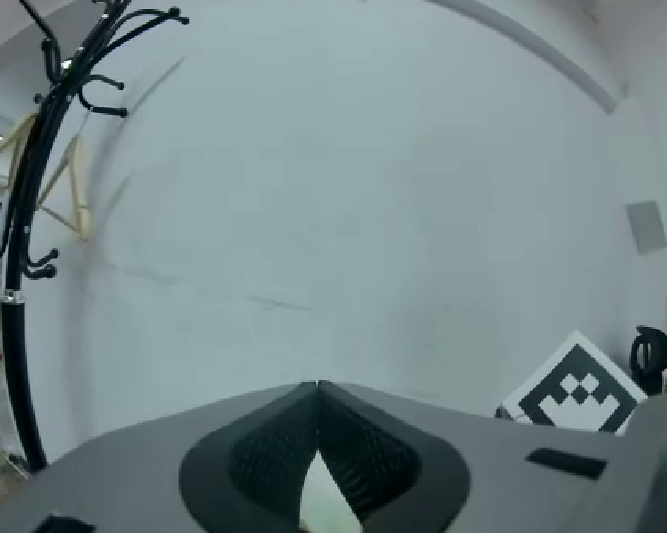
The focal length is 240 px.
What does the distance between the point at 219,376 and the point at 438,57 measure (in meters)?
1.016

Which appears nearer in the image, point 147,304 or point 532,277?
point 147,304

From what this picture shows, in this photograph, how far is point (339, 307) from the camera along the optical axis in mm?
483

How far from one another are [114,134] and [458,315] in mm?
988

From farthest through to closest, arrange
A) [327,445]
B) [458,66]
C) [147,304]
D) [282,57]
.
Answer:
[458,66], [282,57], [147,304], [327,445]

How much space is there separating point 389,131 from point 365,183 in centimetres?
14.9

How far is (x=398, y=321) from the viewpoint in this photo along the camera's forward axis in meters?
0.497

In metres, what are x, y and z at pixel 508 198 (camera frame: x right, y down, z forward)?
(0.459, -0.173, 0.540)

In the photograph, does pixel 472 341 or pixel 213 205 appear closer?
pixel 213 205

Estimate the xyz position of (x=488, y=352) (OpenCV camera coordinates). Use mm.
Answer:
(384, 213, 522)

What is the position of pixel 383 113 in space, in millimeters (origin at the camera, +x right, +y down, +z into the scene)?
(123, -363, 507)

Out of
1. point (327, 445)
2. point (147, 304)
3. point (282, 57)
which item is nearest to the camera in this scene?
point (327, 445)

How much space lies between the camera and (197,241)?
455mm

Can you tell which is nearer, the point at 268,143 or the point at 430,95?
the point at 268,143

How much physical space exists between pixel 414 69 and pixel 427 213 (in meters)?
0.412

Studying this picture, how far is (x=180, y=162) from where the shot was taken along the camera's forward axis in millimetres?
454

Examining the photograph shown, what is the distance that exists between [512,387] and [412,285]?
427 mm

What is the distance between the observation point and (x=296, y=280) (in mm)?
475

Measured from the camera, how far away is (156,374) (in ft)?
1.426

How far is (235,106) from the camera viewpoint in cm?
47.0

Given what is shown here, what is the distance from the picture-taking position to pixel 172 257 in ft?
1.471

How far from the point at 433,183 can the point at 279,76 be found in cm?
45.7

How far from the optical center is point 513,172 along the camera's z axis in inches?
21.46
